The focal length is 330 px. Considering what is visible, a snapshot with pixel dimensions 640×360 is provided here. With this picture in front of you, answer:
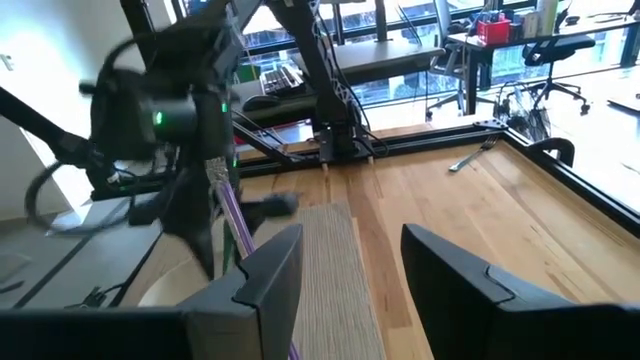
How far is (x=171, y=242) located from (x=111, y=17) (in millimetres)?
3480

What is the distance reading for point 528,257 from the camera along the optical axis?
0.431 metres

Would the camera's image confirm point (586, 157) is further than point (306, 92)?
Yes

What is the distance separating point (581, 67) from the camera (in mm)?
3343

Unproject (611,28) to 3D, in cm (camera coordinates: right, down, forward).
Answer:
(189.4, -100.8, 212.4)

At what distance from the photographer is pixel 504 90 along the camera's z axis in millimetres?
3230

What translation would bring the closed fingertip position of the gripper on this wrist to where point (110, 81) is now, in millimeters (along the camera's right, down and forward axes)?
(-173, -93, 133)

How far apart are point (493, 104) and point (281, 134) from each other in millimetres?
2720

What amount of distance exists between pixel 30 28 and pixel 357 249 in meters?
3.325

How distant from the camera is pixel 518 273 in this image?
411mm

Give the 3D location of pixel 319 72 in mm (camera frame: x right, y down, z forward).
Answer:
(-12, -208, 621)

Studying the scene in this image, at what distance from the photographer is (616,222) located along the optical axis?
1.507ft

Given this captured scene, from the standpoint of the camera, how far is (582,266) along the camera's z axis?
1.327 ft

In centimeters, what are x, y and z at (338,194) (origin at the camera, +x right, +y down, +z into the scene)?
(2.6, 2.8, 65.2)

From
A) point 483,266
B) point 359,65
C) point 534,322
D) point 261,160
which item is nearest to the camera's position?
point 534,322

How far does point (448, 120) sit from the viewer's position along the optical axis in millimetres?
877

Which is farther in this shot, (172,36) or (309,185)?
(309,185)

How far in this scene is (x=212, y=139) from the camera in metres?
0.299

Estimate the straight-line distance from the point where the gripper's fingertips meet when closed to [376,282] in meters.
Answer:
0.352

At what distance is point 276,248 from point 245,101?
1.089 meters

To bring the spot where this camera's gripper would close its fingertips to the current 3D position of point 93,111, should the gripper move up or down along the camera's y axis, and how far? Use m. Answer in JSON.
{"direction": "up", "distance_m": 0.073}

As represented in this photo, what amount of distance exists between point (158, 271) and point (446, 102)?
11.301 ft

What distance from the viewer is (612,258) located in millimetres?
408

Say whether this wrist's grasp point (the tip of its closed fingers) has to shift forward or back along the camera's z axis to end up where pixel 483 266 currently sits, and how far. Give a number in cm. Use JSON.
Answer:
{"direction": "back", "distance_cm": 3.6}

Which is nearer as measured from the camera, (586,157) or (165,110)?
(165,110)

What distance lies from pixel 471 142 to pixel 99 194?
924mm

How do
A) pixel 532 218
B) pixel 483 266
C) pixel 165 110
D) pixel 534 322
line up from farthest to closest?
pixel 532 218
pixel 165 110
pixel 483 266
pixel 534 322
